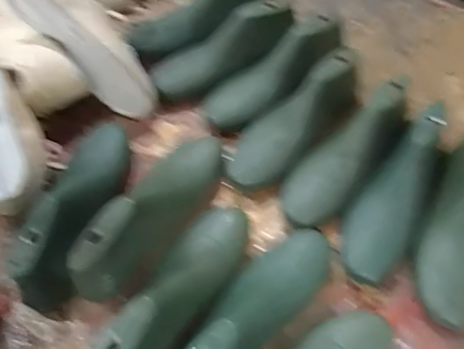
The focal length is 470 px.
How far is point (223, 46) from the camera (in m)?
0.683
